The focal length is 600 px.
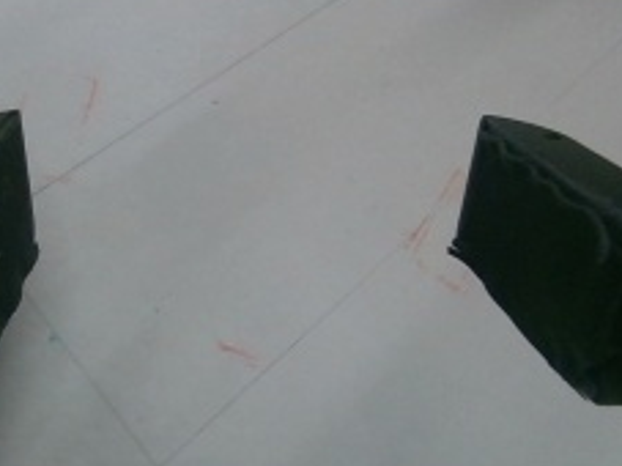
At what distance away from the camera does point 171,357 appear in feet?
0.599

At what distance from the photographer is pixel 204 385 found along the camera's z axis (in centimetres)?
18.3

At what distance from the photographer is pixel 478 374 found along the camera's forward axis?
21.3cm

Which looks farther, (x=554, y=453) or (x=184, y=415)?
(x=554, y=453)

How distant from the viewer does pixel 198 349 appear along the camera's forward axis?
186 mm

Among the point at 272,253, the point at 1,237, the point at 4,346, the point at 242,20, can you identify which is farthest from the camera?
the point at 242,20

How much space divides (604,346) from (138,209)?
0.480 ft

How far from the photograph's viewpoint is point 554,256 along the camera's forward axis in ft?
0.306

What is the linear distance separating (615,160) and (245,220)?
6.25 inches

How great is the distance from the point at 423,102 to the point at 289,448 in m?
0.141

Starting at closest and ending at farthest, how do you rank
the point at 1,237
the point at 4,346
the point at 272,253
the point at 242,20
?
the point at 1,237 < the point at 4,346 < the point at 272,253 < the point at 242,20

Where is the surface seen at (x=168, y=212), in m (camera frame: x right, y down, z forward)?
(-0.049, -0.007, 0.198)

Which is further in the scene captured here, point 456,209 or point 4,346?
point 456,209

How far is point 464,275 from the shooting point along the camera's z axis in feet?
0.735

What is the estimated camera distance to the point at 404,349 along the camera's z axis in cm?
20.8

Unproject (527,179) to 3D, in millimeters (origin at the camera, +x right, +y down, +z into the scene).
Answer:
(32, -8, 96)

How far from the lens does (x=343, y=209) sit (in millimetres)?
218

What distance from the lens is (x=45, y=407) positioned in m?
0.166

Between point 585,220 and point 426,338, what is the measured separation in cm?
13.0

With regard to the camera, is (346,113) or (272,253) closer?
(272,253)

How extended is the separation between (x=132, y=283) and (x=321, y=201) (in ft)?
0.240

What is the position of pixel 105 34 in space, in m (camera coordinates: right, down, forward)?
(-0.077, -0.075, 0.212)
